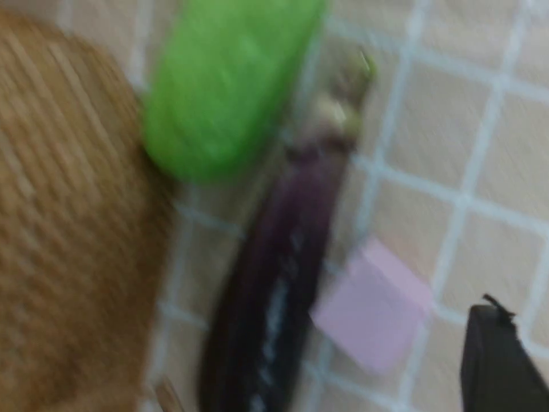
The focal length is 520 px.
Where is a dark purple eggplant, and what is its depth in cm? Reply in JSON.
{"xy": [275, 286], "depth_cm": 19.6}
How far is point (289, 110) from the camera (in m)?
0.234
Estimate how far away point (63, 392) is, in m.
0.197
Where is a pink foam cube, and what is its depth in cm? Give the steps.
Pixel: (373, 305)
Edge pixels: (336, 276), (413, 341)
Apparent size = √((413 - 336)² + (341 - 276)²) = 101 px
Physical size ≈ 3.8 cm
Depth = focal length × physical size / apparent size = 520 × 3.8 / 101 = 19.6 cm
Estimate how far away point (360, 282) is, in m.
0.197
